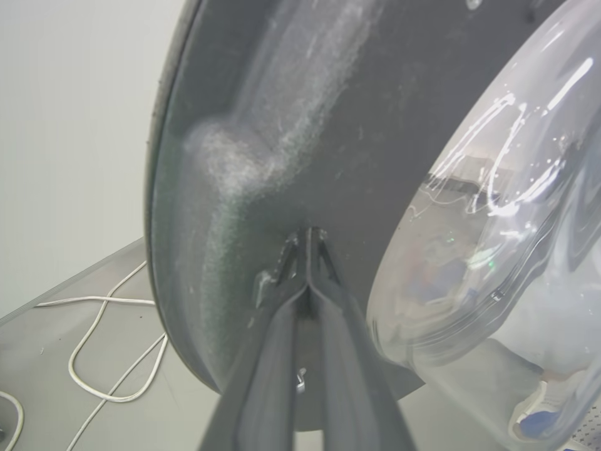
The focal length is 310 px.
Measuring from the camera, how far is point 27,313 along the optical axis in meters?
0.797

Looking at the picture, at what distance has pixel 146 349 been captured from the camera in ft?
2.260

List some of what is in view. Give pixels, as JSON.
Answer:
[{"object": "door", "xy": [299, 124]}]

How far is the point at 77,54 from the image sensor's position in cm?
55.4

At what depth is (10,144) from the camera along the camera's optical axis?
567 millimetres

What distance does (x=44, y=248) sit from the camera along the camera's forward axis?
0.703 metres

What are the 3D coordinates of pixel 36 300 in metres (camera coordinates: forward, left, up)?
(0.742, 0.617, -0.177)

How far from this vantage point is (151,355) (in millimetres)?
677

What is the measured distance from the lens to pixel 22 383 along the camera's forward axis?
65.2cm

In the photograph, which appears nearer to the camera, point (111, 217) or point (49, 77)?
point (49, 77)

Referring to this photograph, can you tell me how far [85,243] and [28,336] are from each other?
0.251 metres

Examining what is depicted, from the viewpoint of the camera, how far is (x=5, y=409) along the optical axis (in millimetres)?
605

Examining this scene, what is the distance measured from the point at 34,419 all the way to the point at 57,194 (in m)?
0.442

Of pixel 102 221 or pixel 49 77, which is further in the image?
pixel 102 221

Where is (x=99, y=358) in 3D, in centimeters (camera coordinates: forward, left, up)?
(68.5, 43.4, -28.7)

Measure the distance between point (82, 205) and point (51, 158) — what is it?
0.412 ft

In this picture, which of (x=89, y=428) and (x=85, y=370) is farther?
(x=85, y=370)

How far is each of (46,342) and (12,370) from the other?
0.247ft
